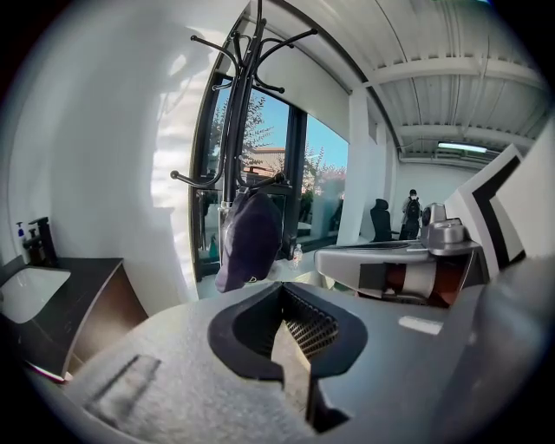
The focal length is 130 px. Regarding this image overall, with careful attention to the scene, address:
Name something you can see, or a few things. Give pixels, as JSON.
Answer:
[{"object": "distant person", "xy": [412, 209]}]

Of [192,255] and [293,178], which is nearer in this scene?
[192,255]

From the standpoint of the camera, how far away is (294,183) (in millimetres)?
1043

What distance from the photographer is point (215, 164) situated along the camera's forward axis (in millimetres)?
701

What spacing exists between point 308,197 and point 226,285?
117.3cm

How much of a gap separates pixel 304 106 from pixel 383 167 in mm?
1976

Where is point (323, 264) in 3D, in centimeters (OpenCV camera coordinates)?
(3.7, 3.7, 10.1)

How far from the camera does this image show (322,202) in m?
1.45

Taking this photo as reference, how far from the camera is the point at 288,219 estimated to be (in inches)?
44.72

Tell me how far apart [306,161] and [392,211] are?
2962mm

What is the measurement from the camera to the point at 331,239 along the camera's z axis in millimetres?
1732

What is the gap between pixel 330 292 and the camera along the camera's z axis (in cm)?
8.1

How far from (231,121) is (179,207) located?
0.36m

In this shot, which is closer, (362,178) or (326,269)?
(326,269)

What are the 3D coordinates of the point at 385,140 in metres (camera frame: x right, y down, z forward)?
(1.968, -1.473, 1.791)

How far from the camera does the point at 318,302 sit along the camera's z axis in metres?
0.07

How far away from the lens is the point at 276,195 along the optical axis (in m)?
1.12

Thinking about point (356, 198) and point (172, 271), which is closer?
point (172, 271)
